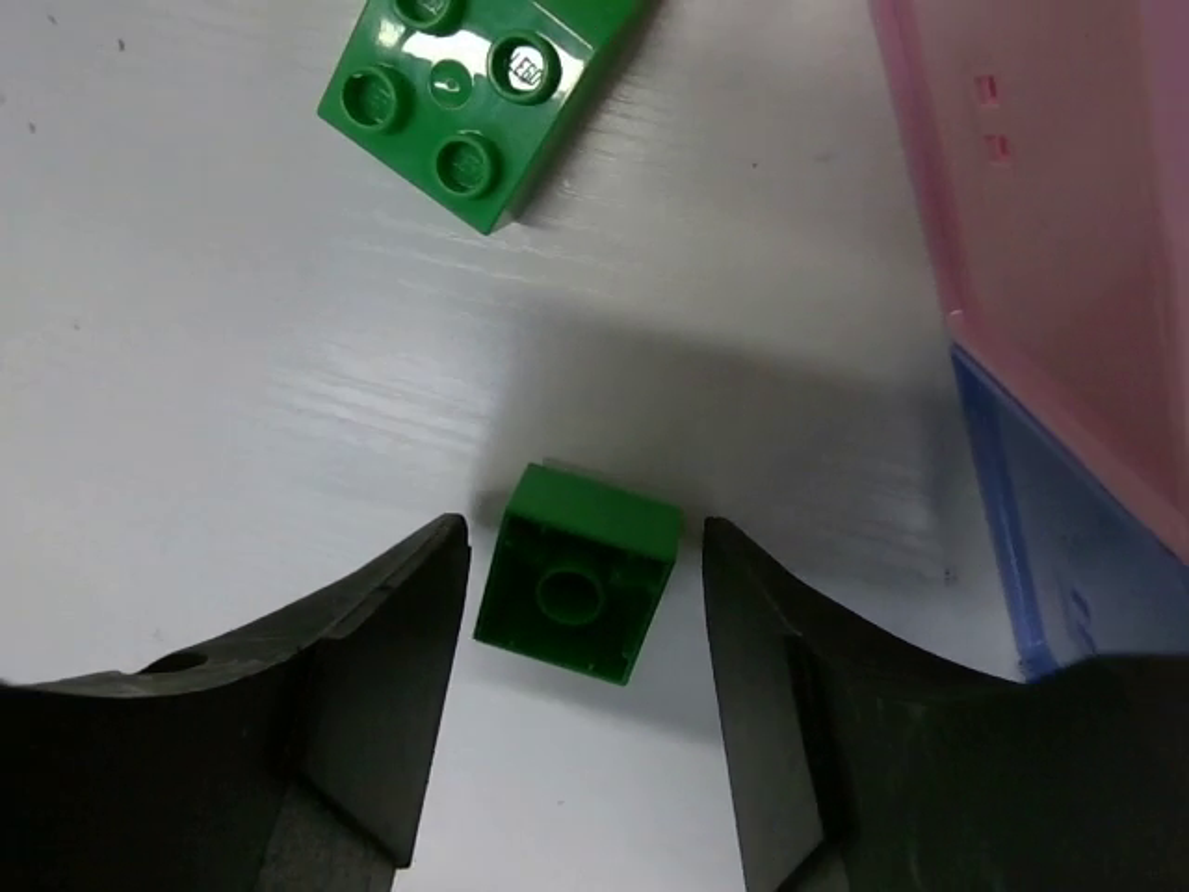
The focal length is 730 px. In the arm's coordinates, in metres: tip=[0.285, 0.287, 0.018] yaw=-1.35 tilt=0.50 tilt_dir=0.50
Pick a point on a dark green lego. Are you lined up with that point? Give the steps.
Dark green lego: pixel (584, 558)
Where the gripper would land: (582, 534)
Offset right in the image ≈ 0.003 m
Offset up in the image ≈ 0.003 m
Image right, in the arm's axes = (cos(yaw), sin(yaw)) = (cos(-1.35), sin(-1.35)) = (0.219, -0.976)
Image up, in the arm's axes = (-sin(yaw), cos(yaw)) = (0.976, 0.219)
Move = offset right × image right + offset up × image up = 0.003 × (0.219, -0.976) + 0.003 × (0.976, 0.219) = (0.004, -0.002) m
Goal = tip + move = (0.285, 0.287) + (0.004, -0.002) = (0.289, 0.285) m
Distance to move = √(0.004² + (-0.002)²) = 0.004 m
Lined up (within 0.02 m)? 0.004 < 0.02, so yes
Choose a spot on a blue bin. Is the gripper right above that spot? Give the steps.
Blue bin: pixel (1091, 584)
Where the gripper would land: (582, 534)
Offset right in the image ≈ 0.075 m
Offset up in the image ≈ 0.021 m, ignoring height (the point only appears below the landing spot because of the viewpoint)
Image right, in the arm's axes = (cos(yaw), sin(yaw)) = (cos(-1.35), sin(-1.35)) = (0.219, -0.976)
Image up, in the arm's axes = (-sin(yaw), cos(yaw)) = (0.976, 0.219)
Move = offset right × image right + offset up × image up = 0.075 × (0.219, -0.976) + 0.021 × (0.976, 0.219) = (0.037, -0.069) m
Goal = tip + move = (0.285, 0.287) + (0.037, -0.069) = (0.322, 0.218) m
Distance to move = √(0.037² + (-0.069)²) = 0.078 m
Lined up (within 0.02 m)? 0.078 ≥ 0.02, so no
